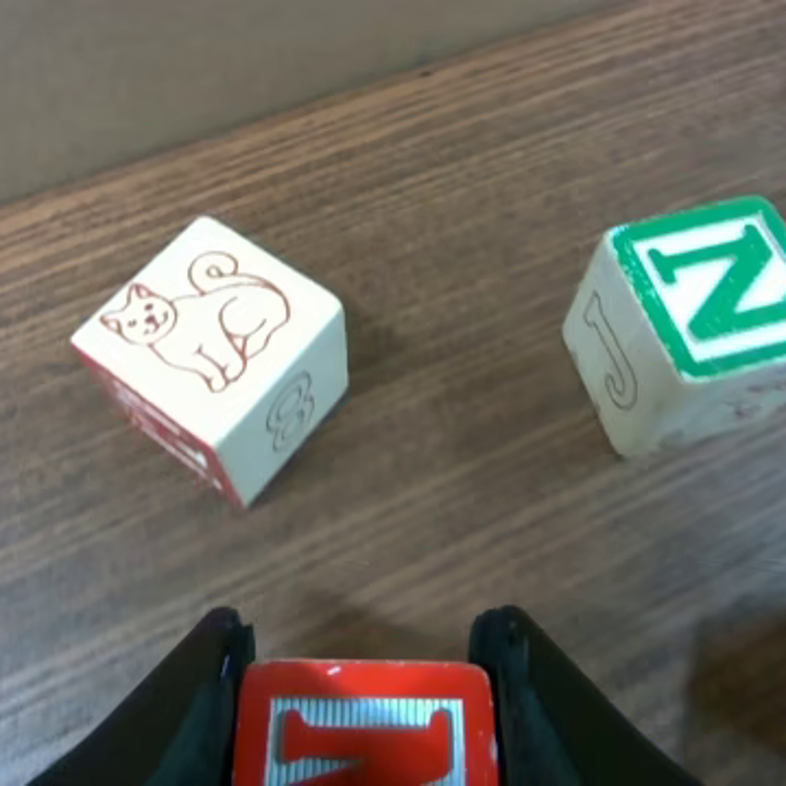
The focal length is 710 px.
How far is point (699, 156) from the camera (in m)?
0.17
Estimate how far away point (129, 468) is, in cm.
13.4
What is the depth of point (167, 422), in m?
0.11
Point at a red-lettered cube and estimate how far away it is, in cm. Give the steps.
Pixel: (348, 721)
Edges: (239, 722), (492, 722)
Size in the image = 492 - 239 = 253 px
Actual size ~ 2.9 cm
Distance from the camera = focal length * actual size / size in the image = 710 * 2.9 / 253 = 8.1 cm
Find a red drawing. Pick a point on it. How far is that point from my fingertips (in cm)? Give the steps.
Where the fingertips would meet: pixel (363, 645), depth ~ 9.5 cm
Red drawing: pixel (206, 330), depth ~ 10.8 cm
Ahead = object depth - fingertip depth = 10.8 - 9.5 = 1.3 cm
Right of the fingertips ~ -2.4 cm
Down from the fingertips ~ -4.3 cm
Total distance = sqrt(ahead**2 + right**2 + down**2) = sqrt(1.3**2 + (-2.4)**2 + (-4.3)**2) = 5.1 cm
